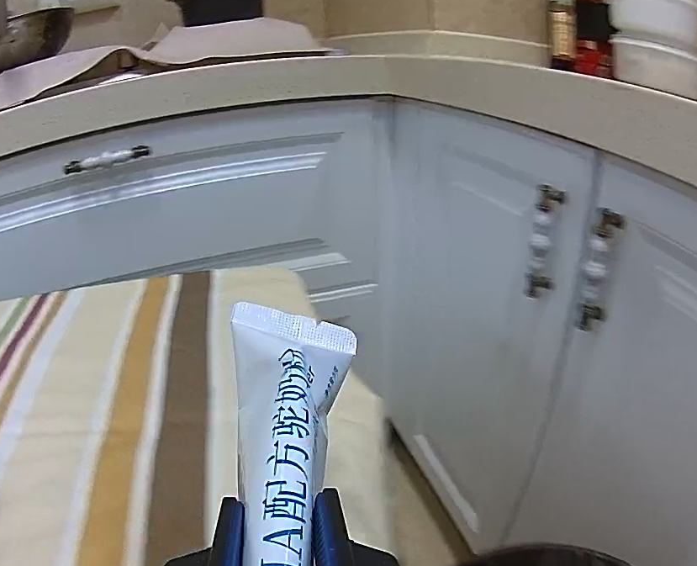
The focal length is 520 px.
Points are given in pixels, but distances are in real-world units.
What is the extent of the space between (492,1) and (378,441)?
0.844m

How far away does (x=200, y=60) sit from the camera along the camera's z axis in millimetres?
653

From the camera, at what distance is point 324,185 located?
770 mm

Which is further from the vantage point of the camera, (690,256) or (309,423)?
(690,256)

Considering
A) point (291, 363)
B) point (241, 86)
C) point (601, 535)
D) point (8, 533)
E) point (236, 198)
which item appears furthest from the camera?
point (236, 198)

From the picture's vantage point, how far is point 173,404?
0.906 ft

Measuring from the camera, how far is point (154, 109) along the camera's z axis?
61.3cm

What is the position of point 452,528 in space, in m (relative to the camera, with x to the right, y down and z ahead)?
(0.201, 0.433, 0.848)

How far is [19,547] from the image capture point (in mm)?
177

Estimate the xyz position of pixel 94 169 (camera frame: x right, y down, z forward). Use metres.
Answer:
(-0.323, -0.162, 0.611)

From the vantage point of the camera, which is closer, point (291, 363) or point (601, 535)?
point (291, 363)

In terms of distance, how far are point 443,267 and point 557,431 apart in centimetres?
28.3

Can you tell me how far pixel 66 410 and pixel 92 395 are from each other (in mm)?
20

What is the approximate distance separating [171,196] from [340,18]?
70.1 centimetres

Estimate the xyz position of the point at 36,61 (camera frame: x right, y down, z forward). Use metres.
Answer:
(-0.468, -0.381, 0.661)

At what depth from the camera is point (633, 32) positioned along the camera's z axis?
69.6 cm

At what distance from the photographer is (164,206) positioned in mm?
684

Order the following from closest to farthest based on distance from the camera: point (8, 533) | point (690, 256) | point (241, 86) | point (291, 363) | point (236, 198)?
point (291, 363) < point (8, 533) < point (690, 256) < point (241, 86) < point (236, 198)

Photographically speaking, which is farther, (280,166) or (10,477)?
(280,166)

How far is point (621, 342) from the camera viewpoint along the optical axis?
0.429m

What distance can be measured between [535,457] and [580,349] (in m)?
0.170

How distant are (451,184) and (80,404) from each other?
0.524 meters

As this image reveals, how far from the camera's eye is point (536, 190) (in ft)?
1.667
